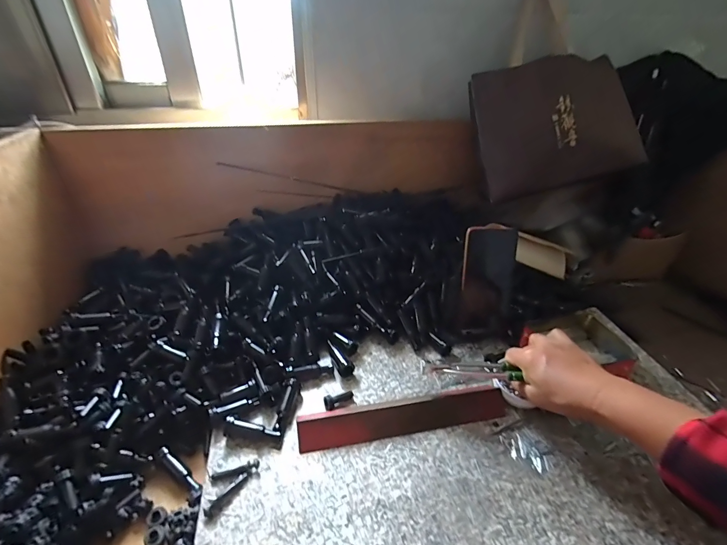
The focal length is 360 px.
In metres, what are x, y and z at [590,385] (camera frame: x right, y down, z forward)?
(0.237, 0.118, 0.382)

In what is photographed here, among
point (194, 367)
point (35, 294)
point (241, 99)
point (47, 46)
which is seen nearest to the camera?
point (194, 367)

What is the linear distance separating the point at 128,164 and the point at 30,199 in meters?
0.152

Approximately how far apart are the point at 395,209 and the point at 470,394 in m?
0.344

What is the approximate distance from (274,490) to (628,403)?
0.372 metres

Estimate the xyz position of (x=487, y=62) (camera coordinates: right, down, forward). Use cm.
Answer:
(26.0, -44.3, 76.8)

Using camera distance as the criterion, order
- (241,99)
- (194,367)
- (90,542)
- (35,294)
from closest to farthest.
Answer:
(90,542), (194,367), (35,294), (241,99)

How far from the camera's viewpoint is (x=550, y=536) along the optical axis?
1.184 ft

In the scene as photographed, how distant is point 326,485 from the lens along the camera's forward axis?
0.396 m

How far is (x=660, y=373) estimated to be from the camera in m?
0.540

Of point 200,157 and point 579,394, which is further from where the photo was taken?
point 200,157

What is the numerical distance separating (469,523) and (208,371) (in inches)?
13.81

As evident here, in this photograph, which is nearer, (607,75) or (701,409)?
(701,409)

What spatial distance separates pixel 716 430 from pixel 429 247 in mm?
410

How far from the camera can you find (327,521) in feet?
1.202

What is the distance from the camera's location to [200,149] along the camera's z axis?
63.7 centimetres

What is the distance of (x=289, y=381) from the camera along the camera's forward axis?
1.581ft

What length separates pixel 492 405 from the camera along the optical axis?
1.569 ft

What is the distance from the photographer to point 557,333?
468 millimetres

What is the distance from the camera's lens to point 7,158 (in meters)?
0.499

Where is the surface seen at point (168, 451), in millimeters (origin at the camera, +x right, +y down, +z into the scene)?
(-230, 211, 429)

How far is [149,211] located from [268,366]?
0.411m

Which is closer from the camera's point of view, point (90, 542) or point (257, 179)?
point (90, 542)
